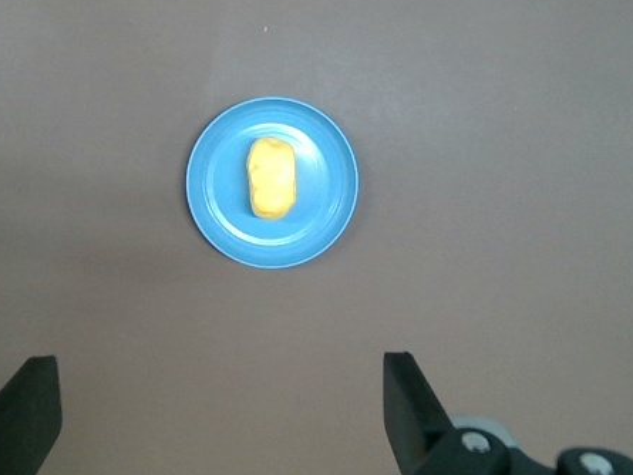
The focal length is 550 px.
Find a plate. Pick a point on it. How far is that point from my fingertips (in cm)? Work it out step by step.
Where the fingertips would meet: pixel (221, 363), depth ≈ 16.4 cm
Plate: pixel (259, 242), depth ≈ 65.1 cm
Ahead = object depth - fingertip depth = 65.1 - 16.4 = 48.7 cm
Right of the fingertips ≈ 1.3 cm
Down from the fingertips ≈ 3.4 cm
Straight-line distance = √(ahead² + right² + down²) = √(48.7² + 1.3² + 3.4²) = 48.8 cm
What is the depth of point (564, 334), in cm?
67.6
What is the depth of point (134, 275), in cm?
65.7
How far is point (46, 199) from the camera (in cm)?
64.9
